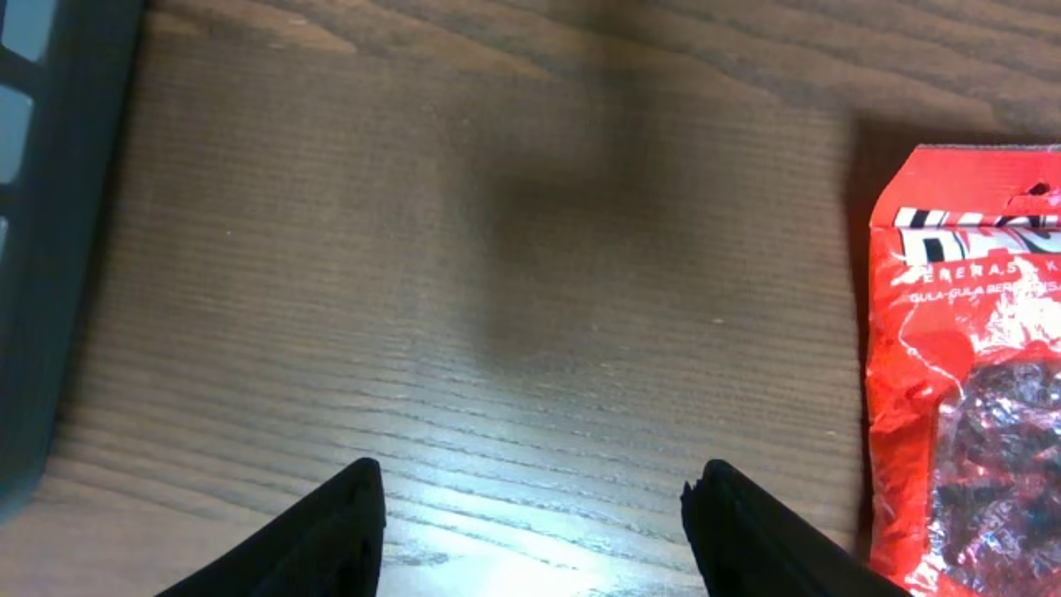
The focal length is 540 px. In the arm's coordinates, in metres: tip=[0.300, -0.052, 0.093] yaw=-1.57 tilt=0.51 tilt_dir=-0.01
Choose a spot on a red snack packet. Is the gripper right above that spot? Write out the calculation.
Red snack packet: at (964, 370)
Where the gripper would land: (528, 404)
Gap right in the image ≈ 0.142 m
Gap up in the image ≈ 0.016 m
Image right, in the arm's axes = (cos(yaw), sin(yaw)) = (cos(-1.57), sin(-1.57)) = (0.001, -1.000)
Image up, in the arm's axes = (-sin(yaw), cos(yaw)) = (1.000, 0.001)
Move = gap right × image right + gap up × image up = 0.142 × (0.001, -1.000) + 0.016 × (1.000, 0.001) = (0.016, -0.142) m
Goal = tip + move = (0.300, -0.052) + (0.016, -0.142) = (0.316, -0.194) m
Length of the move = √(0.016² + (-0.142)²) = 0.143 m
Lined up (within 0.02 m)? 0.143 ≥ 0.02, so no
